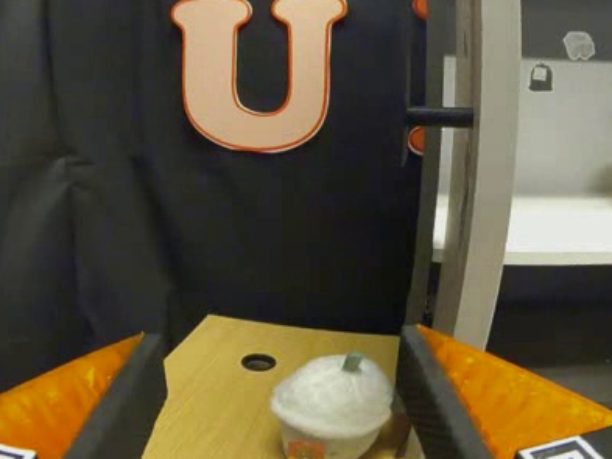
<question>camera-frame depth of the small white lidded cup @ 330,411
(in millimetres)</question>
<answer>540 millimetres.</answer>
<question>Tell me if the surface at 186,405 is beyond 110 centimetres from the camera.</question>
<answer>No</answer>
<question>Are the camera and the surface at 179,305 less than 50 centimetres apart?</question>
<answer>No</answer>
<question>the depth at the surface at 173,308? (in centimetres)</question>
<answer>It's 117.0 centimetres away.</answer>
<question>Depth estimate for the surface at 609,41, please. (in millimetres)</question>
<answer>Somewhere near 659 millimetres.</answer>
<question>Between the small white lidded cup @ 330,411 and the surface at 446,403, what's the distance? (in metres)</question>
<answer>Close to 0.467 metres.</answer>
